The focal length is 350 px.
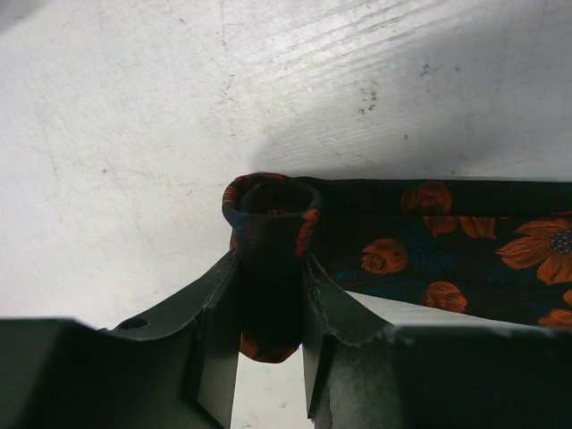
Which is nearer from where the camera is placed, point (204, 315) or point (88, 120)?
point (204, 315)

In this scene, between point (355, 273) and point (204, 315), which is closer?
point (204, 315)

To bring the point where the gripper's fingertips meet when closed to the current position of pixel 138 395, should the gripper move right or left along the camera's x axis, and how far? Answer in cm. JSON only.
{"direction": "left", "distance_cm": 1.6}

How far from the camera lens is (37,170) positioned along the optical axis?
0.848 ft

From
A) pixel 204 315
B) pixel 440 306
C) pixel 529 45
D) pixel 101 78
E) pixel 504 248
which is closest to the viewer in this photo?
pixel 204 315

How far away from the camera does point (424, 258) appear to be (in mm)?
168

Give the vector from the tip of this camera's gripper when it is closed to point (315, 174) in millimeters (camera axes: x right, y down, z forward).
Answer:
(21, -40, 33)

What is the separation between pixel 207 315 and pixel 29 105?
0.24 m

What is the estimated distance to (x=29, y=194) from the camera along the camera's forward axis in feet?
0.90

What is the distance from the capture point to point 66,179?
251 millimetres

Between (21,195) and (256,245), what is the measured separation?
25.4 cm

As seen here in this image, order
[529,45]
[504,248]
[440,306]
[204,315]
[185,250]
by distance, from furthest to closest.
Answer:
[185,250], [440,306], [504,248], [529,45], [204,315]

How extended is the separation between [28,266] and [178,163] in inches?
8.46

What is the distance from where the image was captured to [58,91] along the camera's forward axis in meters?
0.22

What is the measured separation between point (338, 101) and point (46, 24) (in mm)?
180

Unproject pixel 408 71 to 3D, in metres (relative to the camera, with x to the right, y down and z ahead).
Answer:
(0.053, -0.062, 0.148)

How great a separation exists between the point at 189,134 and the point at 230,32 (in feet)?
0.19

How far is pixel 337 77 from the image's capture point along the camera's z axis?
15.9 centimetres

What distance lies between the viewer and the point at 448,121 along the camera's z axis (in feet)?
0.49

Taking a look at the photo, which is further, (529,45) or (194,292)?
(529,45)

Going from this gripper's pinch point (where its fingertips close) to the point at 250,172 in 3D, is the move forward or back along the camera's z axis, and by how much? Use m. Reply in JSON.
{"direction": "forward", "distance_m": 0.046}

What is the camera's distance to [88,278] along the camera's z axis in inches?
11.45

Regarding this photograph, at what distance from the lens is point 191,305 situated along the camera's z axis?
0.285ft

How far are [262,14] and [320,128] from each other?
58mm

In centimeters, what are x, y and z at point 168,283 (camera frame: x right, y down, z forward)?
(-8.5, 4.8, 25.7)

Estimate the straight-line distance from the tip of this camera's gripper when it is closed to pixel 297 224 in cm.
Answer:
3.2

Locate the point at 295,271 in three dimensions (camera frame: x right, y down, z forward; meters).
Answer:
(0.004, 0.019, 0.129)
